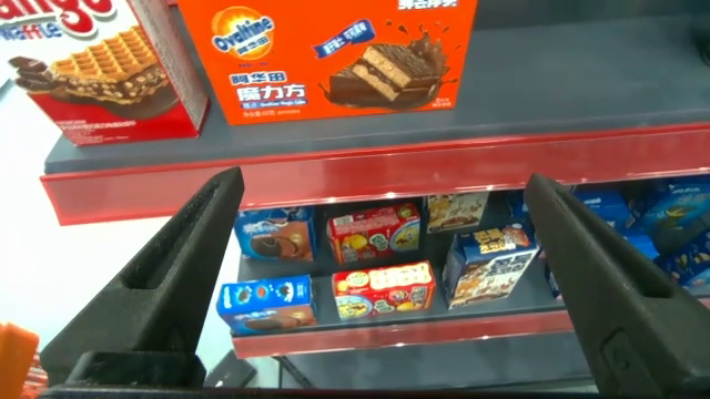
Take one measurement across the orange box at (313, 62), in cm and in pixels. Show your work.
Real span ≈ 17.8 cm
Endpoints: (202, 62), (463, 62)
Apparent span = 463 - 202 = 261 px
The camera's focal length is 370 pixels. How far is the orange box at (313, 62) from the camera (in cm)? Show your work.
Depth = focal length · real span / apparent span = 370 · 17.8 / 261 = 25.2 cm
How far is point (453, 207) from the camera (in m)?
0.604
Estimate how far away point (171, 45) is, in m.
0.247
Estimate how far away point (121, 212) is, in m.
0.286
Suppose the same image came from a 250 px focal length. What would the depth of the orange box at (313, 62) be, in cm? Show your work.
Depth = focal length · real span / apparent span = 250 · 17.8 / 261 = 17.0 cm
